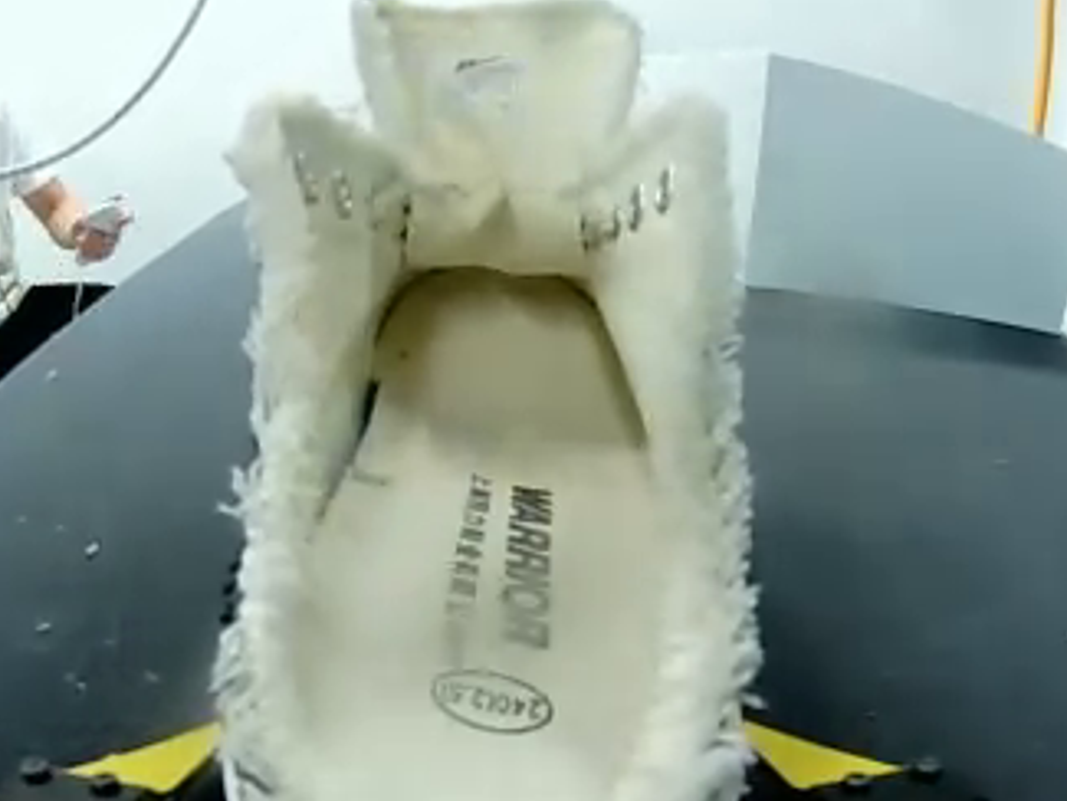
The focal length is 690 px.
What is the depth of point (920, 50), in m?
1.166
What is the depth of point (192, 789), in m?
0.079
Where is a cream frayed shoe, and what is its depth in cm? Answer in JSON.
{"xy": [494, 645], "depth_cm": 10.9}
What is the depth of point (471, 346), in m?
0.177
